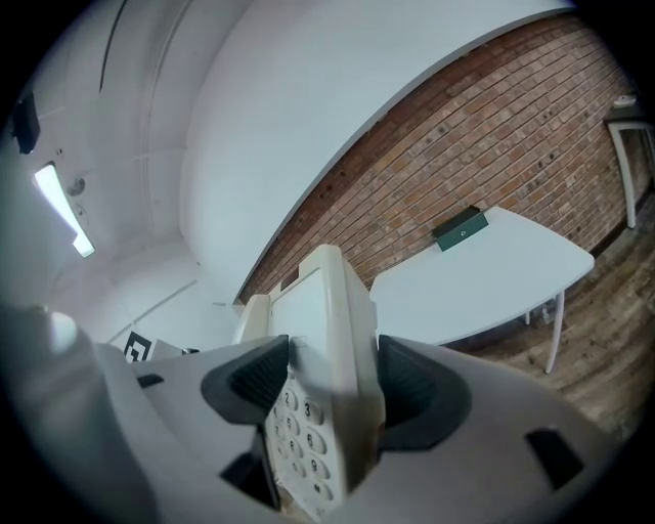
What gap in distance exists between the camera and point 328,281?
0.301 feet

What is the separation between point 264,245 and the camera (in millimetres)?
1202

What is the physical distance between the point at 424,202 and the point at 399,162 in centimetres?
24.2

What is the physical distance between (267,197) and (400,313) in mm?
1032

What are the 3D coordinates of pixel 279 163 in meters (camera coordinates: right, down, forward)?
(-0.296, -0.590, 0.809)

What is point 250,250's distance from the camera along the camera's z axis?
4.367ft

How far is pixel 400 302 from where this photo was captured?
61.3 centimetres

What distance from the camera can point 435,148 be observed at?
56.3 centimetres

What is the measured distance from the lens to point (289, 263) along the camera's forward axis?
4.543 feet

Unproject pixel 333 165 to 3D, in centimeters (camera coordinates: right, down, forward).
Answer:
(1.9, -52.4, 75.7)

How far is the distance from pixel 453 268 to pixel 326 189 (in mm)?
805

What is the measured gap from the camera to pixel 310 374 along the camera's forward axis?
0.08m

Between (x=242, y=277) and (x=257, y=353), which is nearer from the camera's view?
(x=257, y=353)

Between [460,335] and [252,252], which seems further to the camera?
[252,252]

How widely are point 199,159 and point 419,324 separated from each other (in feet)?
7.24

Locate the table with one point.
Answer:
(481, 281)

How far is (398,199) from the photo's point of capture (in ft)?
2.49

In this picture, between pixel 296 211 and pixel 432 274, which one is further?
pixel 296 211
